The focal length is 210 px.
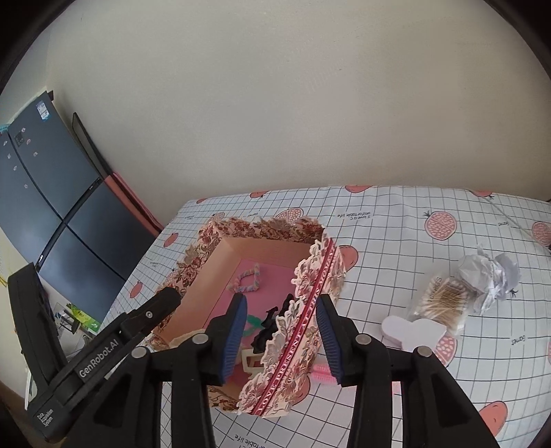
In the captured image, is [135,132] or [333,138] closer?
[333,138]

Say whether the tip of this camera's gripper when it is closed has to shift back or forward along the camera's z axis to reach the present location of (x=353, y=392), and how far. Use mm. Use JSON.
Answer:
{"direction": "forward", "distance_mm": 71}

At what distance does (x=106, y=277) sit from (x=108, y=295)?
0.130 m

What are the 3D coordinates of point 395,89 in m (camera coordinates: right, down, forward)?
(0.224, -0.296, 0.280)

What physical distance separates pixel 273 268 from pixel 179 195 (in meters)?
0.852

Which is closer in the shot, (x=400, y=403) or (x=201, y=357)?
(x=201, y=357)

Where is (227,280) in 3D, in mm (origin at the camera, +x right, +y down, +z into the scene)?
(-103, 73, 414)

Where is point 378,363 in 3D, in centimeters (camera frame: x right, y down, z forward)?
(3.7, 4.4, 6.3)

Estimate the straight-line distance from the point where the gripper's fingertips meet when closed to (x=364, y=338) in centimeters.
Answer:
6.2

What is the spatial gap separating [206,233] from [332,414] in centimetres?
34.4

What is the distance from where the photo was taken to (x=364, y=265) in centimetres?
31.5

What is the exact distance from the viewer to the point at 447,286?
0.662 feet

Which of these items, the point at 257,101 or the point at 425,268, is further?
the point at 257,101

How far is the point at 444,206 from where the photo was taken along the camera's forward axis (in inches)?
12.01

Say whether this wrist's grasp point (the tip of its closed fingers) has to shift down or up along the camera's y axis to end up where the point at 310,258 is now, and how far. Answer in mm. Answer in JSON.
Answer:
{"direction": "up", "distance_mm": 20}

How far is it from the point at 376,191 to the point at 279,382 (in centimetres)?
39.5

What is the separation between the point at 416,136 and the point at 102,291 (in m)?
1.756

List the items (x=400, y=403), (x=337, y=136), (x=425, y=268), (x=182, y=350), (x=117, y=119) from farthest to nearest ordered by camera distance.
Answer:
(x=117, y=119) > (x=337, y=136) > (x=425, y=268) > (x=400, y=403) > (x=182, y=350)

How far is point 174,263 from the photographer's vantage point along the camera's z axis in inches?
22.08

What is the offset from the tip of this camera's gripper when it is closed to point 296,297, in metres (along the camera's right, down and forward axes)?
(0.016, 0.017, 0.074)

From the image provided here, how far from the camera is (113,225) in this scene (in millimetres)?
1161

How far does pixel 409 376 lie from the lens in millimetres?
61

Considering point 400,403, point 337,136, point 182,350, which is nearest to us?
point 182,350

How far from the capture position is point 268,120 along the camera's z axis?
472mm

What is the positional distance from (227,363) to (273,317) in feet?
0.719

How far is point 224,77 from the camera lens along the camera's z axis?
40.4cm

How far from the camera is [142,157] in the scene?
34.20 inches
